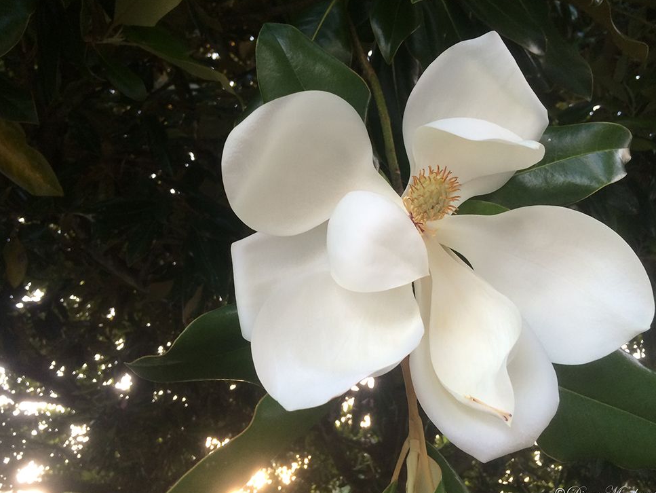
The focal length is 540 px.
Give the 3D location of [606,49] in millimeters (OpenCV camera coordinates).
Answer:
(506, -357, 974)

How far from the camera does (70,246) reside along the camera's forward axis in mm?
1109

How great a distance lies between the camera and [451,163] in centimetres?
36

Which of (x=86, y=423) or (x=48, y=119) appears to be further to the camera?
(x=86, y=423)

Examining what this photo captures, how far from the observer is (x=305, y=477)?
1700 mm

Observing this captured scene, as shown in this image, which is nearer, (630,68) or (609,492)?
(630,68)

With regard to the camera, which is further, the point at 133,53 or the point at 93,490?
the point at 93,490

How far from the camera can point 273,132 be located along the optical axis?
306mm

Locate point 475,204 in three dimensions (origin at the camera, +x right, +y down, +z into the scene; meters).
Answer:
(0.11, -0.03, 0.39)

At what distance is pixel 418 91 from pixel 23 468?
169 centimetres

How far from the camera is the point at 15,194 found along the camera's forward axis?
0.97 metres

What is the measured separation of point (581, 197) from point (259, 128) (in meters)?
0.26

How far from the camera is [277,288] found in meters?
0.35

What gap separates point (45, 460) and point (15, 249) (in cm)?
93

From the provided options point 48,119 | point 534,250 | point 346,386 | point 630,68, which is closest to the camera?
point 346,386

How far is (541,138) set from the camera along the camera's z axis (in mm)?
424

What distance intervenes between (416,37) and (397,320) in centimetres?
35

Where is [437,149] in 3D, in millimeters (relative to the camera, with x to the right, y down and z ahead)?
(71, -63, 349)

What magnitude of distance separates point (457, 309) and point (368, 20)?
1.29ft

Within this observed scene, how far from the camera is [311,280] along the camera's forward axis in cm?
35

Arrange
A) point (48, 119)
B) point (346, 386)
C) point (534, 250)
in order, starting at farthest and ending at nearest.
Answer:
point (48, 119), point (534, 250), point (346, 386)

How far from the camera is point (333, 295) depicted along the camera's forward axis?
344 millimetres

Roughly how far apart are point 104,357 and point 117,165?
0.70m
